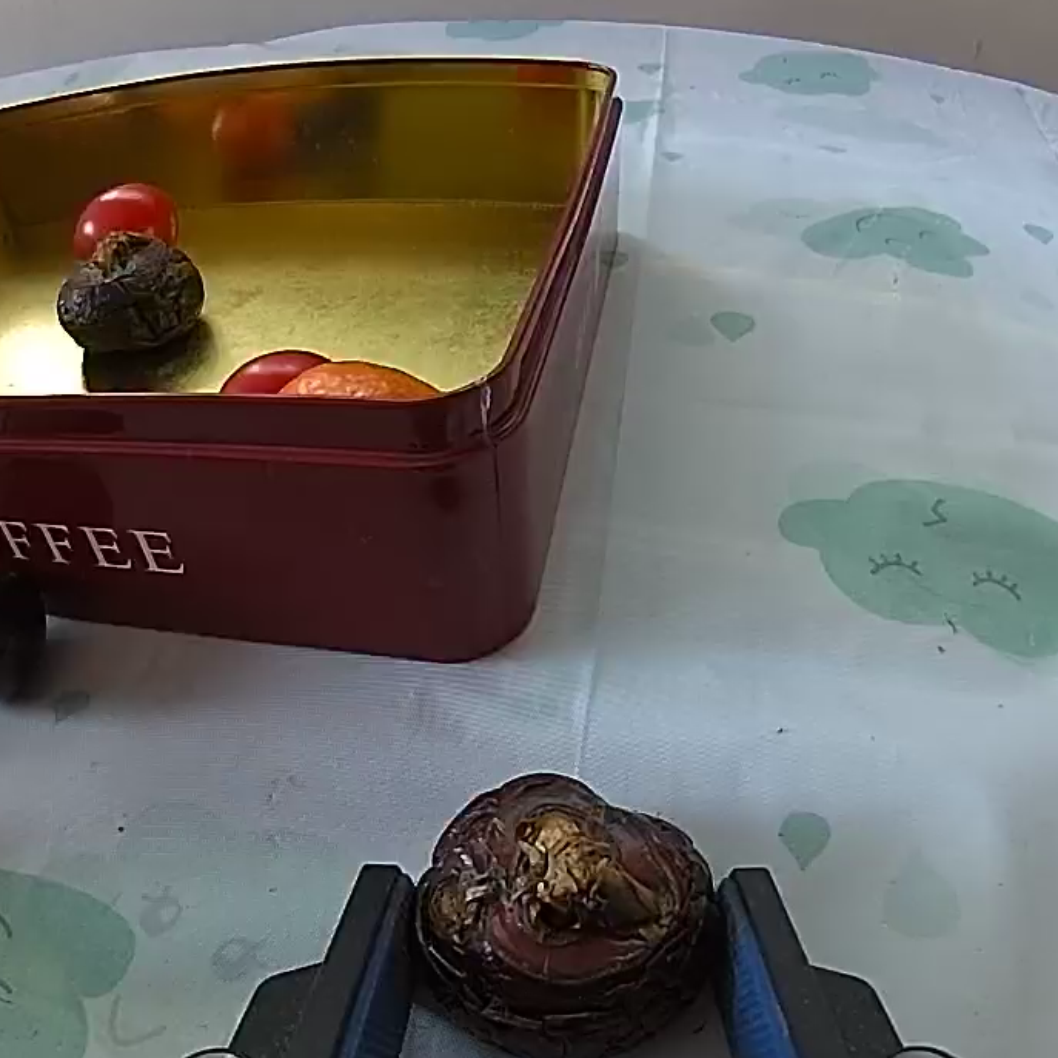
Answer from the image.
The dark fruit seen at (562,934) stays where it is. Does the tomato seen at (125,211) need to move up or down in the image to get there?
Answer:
down
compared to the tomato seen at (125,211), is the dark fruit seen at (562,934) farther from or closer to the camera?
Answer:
closer
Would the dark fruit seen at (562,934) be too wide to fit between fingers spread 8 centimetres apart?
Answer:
no
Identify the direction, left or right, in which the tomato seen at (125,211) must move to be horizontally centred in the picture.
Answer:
right
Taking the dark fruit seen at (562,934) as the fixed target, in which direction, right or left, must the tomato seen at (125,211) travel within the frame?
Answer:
right
